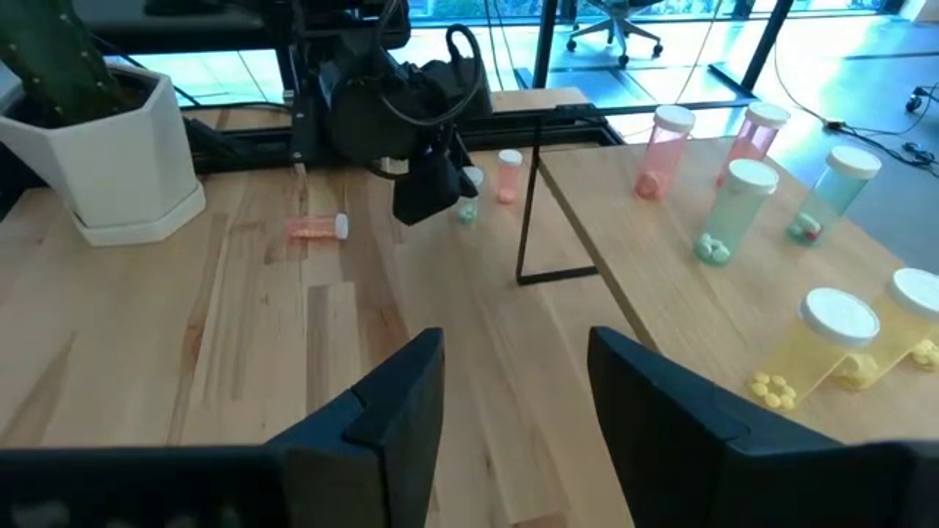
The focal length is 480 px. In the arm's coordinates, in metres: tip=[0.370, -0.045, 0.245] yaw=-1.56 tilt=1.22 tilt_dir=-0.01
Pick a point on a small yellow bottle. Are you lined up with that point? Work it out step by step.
Small yellow bottle: at (907, 301)
Where the gripper would land if lowered straight down: below the image
Gap right in the image ≈ 0.172 m
Gap up in the image ≈ 0.069 m
Image right, in the arm's axes = (cos(yaw), sin(yaw)) = (cos(-1.56), sin(-1.56)) = (0.011, -1.000)
Image up, in the arm's axes = (-sin(yaw), cos(yaw)) = (1.000, 0.011)
Move = gap right · image right + gap up · image up = 0.172 · (0.011, -1.000) + 0.069 · (1.000, 0.011) = (0.071, -0.171) m
Goal = tip + move = (0.370, -0.045) + (0.071, -0.171) = (0.441, -0.216) m
Length of the move = √(0.071² + (-0.171)²) = 0.185 m
Lined up (within 0.02 m)? 0.185 ≥ 0.02, so no
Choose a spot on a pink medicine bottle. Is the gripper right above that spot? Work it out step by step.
Pink medicine bottle: at (672, 118)
Where the gripper would land if lowered straight down: below the image
Gap right in the image ≈ 0.116 m
Gap up in the image ≈ 0.223 m
Image right, in the arm's axes = (cos(yaw), sin(yaw)) = (cos(-1.56), sin(-1.56)) = (0.011, -1.000)
Image up, in the arm's axes = (-sin(yaw), cos(yaw)) = (1.000, 0.011)
Move = gap right · image right + gap up · image up = 0.116 · (0.011, -1.000) + 0.223 · (1.000, 0.011) = (0.224, -0.114) m
Goal = tip + move = (0.370, -0.045) + (0.224, -0.114) = (0.594, -0.159) m
Length of the move = √(0.224² + (-0.114)²) = 0.251 m
Lined up (within 0.02 m)? 0.251 ≥ 0.02, so no
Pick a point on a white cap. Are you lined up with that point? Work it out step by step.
White cap: at (837, 314)
Where the gripper would land if lowered straight down: below the image
Gap right in the image ≈ 0.134 m
Gap up in the image ≈ 0.058 m
Image right, in the arm's axes = (cos(yaw), sin(yaw)) = (cos(-1.56), sin(-1.56)) = (0.011, -1.000)
Image up, in the arm's axes = (-sin(yaw), cos(yaw)) = (1.000, 0.011)
Move = gap right · image right + gap up · image up = 0.134 · (0.011, -1.000) + 0.058 · (1.000, 0.011) = (0.059, -0.133) m
Goal = tip + move = (0.370, -0.045) + (0.059, -0.133) = (0.429, -0.178) m
Length of the move = √(0.059² + (-0.133)²) = 0.145 m
Lined up (within 0.02 m)? 0.145 ≥ 0.02, so no
